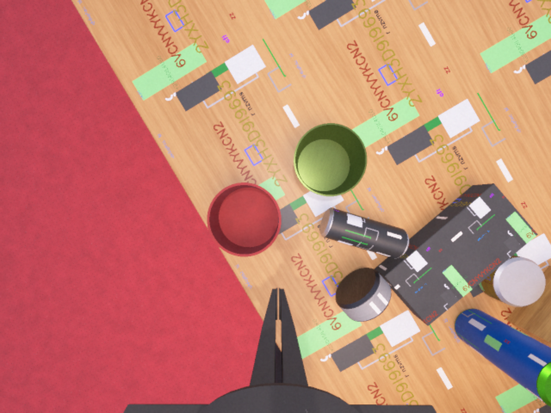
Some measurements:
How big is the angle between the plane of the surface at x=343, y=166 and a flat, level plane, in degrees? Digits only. 0
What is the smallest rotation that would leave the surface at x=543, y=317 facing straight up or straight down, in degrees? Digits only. 90
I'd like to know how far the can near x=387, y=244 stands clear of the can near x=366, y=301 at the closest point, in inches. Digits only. 1.1
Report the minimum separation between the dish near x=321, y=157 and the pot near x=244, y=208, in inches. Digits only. 1.9
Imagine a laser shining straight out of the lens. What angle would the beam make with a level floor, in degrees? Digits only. 88
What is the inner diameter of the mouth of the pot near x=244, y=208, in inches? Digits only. 4.4
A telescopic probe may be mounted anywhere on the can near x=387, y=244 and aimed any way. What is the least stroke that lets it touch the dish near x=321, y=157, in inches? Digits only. 0.8
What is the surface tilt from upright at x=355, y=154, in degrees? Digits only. 12
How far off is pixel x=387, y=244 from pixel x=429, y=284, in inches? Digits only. 4.2
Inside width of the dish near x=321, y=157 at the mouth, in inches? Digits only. 4.4
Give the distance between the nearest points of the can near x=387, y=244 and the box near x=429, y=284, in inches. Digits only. 0.3
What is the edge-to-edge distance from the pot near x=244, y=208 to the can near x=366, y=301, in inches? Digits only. 5.6
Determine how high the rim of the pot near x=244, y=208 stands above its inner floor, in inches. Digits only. 1.9
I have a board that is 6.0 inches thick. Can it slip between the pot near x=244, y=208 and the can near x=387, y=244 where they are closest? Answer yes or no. No.
